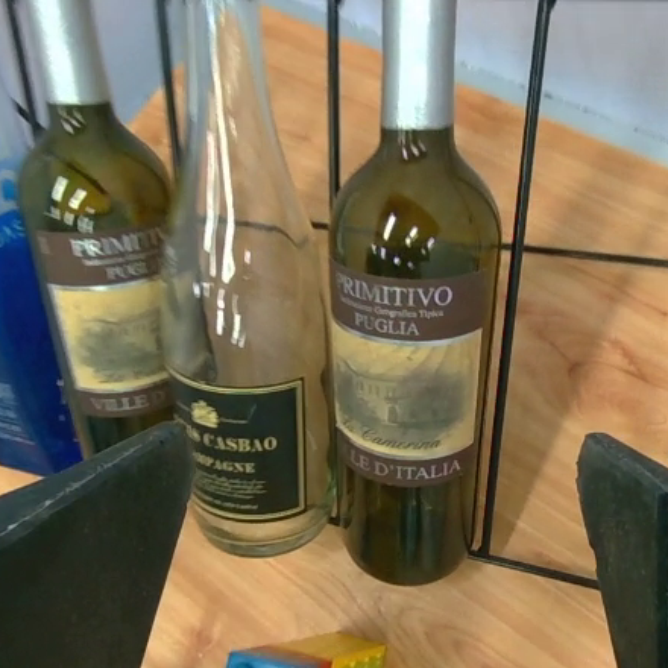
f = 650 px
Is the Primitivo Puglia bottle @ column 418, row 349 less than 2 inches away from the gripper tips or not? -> nope
